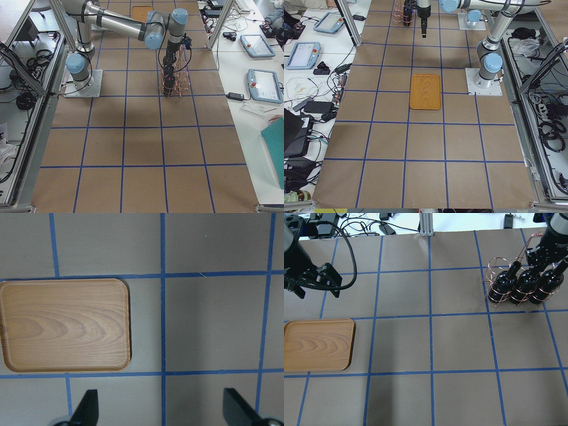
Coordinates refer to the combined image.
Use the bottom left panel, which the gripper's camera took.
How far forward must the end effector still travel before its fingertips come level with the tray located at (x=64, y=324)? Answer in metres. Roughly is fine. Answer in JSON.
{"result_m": 0.33}
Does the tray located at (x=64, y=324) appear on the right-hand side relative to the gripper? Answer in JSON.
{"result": false}
